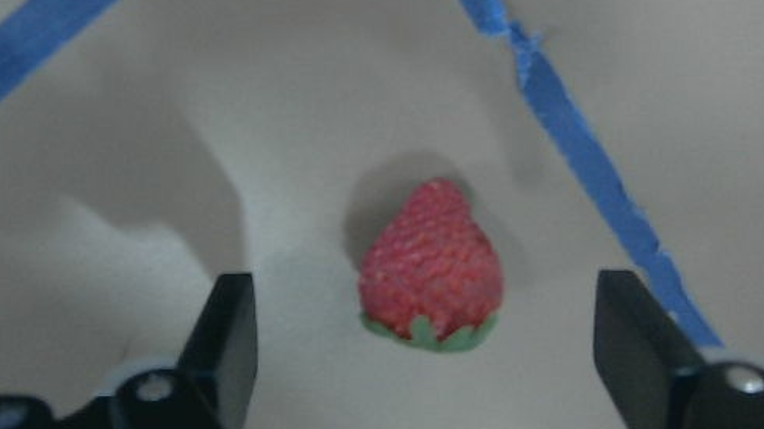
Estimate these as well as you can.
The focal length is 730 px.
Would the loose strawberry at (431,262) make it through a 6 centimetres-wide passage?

Yes.

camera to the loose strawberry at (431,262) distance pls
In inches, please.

5.9

